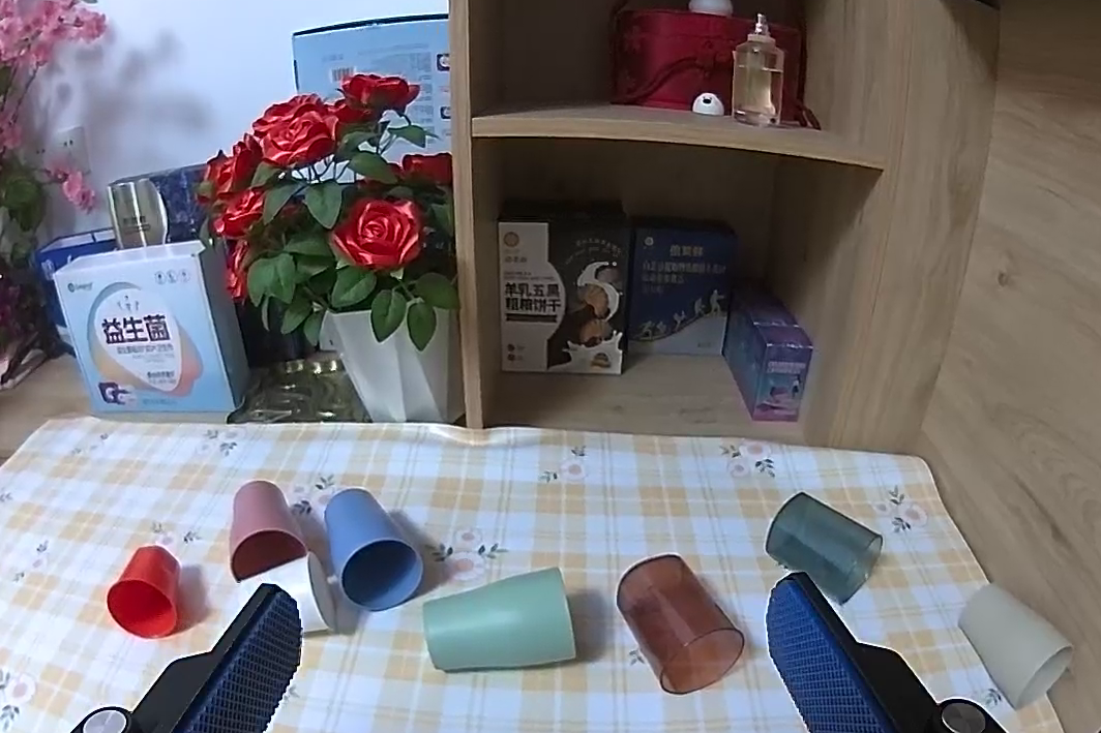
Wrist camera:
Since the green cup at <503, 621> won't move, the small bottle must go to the left in the image to meet it.
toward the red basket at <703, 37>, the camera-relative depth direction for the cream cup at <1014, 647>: farther
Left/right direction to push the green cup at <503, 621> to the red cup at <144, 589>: left.
